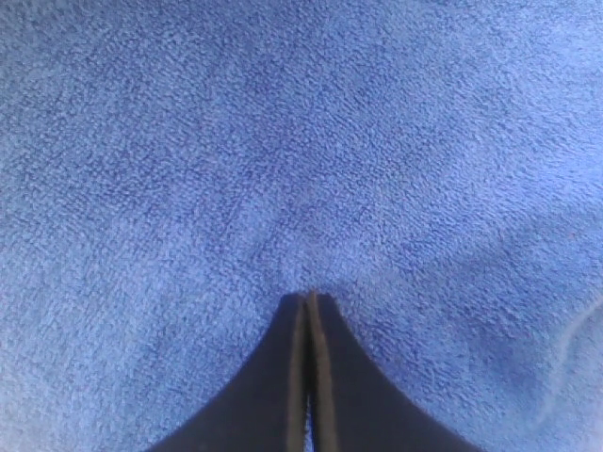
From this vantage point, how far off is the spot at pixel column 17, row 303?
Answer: Depth: 11.3 cm.
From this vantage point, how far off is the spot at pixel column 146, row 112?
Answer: Depth: 11.8 cm.
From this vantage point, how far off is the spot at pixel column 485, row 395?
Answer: Depth: 12.4 cm.
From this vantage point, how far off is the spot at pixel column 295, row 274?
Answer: Depth: 11.9 cm.
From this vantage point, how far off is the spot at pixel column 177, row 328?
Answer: Depth: 11.8 cm.
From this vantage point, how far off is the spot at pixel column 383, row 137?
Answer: Depth: 12.5 cm.
